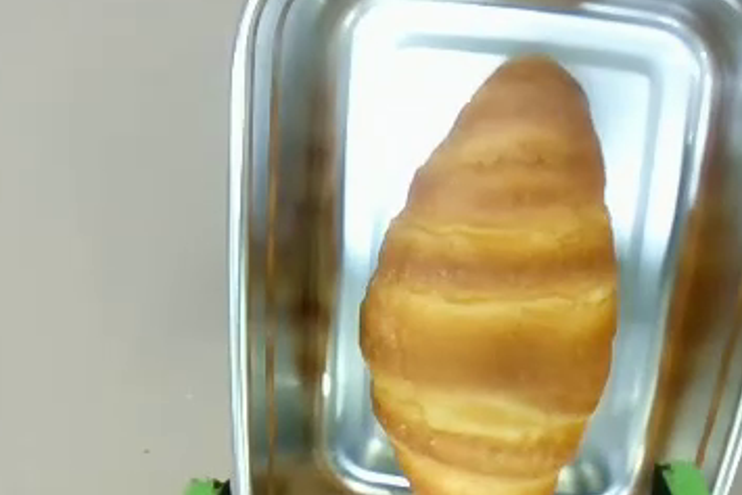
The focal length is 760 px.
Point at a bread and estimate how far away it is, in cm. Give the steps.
Location: (492, 320)
Opposite edges: (379, 260), (614, 341)
Span in pixels = √((614 - 379)² + (341 - 260)²) = 249 px
Real span ≈ 6.4 cm
Distance = focal length · real span / span in pixels = 760 · 6.4 / 249 = 19.5 cm
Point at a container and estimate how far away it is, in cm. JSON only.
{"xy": [241, 293], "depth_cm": 17.5}
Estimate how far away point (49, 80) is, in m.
0.221
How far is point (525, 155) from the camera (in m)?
0.179
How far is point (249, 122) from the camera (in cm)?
16.4
